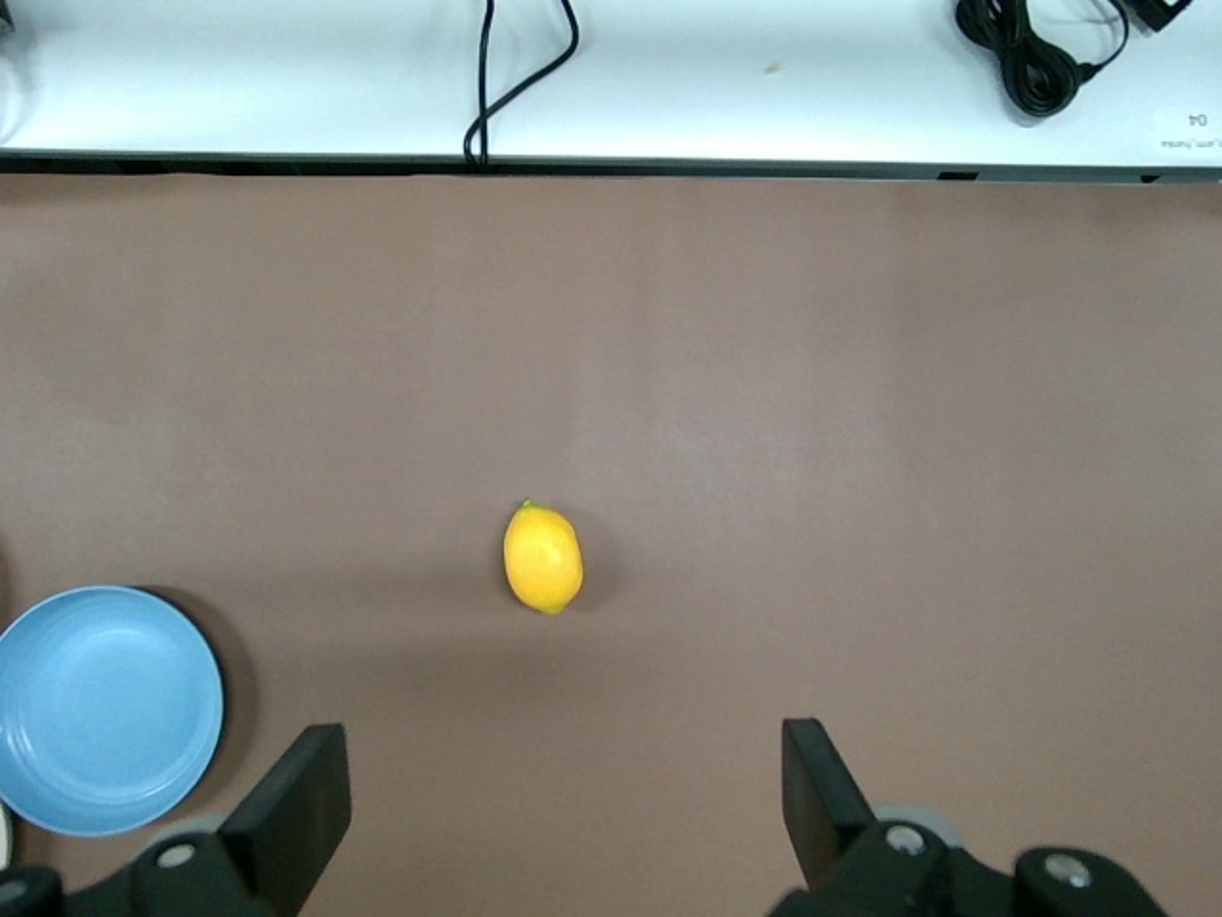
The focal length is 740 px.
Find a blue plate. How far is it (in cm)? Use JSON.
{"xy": [111, 698], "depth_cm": 60.7}
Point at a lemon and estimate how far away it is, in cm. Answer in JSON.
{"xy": [545, 574], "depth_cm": 57.0}
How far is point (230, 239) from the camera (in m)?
0.64
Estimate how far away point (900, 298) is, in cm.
64.1
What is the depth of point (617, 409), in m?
0.63
